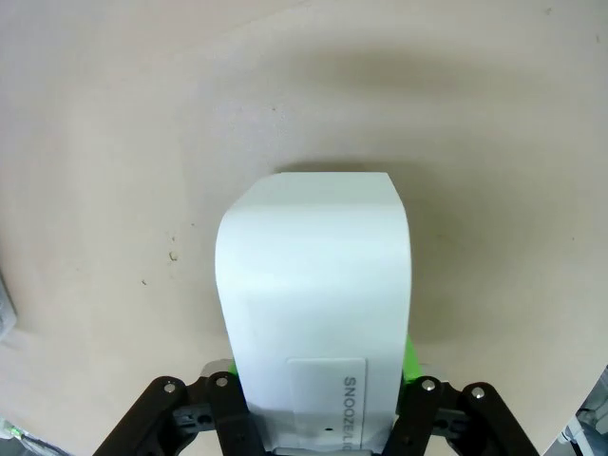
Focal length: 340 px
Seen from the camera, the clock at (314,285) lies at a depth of 0.077 m.
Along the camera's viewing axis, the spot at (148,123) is 0.132 m out.
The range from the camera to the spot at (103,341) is 0.186 m.
